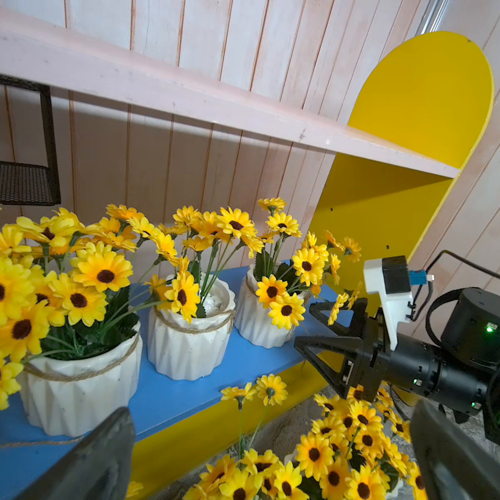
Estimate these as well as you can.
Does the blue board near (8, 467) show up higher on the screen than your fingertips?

no

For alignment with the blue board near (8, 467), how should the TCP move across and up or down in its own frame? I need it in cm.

left 19.5 and down 13.5

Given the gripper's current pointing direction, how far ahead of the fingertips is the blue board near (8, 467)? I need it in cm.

5.6

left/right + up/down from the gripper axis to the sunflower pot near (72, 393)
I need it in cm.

left 14.9 and down 9.1

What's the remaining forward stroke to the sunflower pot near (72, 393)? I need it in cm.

8.1

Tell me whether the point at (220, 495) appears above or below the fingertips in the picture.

below

